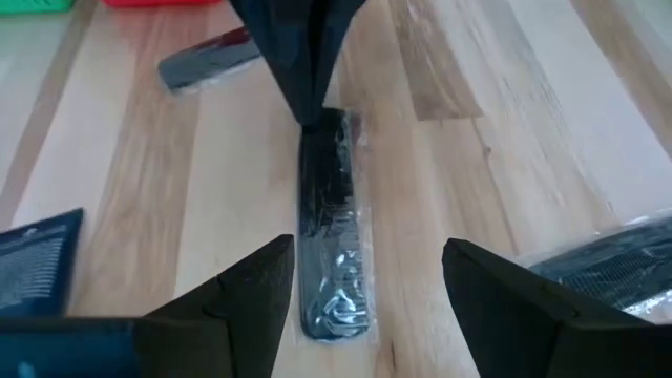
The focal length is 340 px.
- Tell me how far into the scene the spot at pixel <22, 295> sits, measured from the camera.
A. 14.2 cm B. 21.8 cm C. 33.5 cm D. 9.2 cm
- A
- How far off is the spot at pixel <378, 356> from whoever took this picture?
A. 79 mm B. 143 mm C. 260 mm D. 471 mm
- B
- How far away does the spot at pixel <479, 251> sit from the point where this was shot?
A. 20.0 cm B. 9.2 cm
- B
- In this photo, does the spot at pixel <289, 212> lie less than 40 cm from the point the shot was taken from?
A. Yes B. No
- A
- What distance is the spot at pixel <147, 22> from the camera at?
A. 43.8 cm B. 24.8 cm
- B
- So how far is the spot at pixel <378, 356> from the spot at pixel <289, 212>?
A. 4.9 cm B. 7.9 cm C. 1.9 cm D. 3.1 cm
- B
